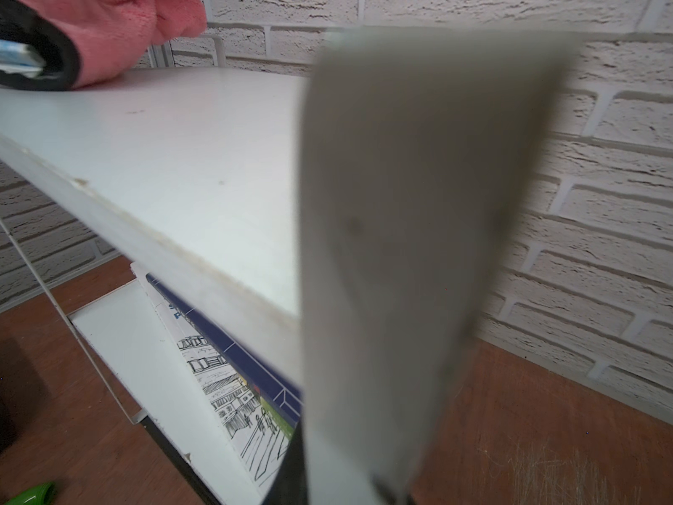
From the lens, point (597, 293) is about three hundred ninety millimetres away.
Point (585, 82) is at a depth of three hundred twelve millimetres.
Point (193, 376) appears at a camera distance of two hundred forty-seven millimetres.
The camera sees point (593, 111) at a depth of three hundred nineteen millimetres.
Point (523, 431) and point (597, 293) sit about two hundred six millimetres from each other.
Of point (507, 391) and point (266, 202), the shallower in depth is point (266, 202).
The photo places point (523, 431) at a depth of three hundred sixty-one millimetres.
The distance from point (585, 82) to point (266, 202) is four hundred twenty-one millimetres.
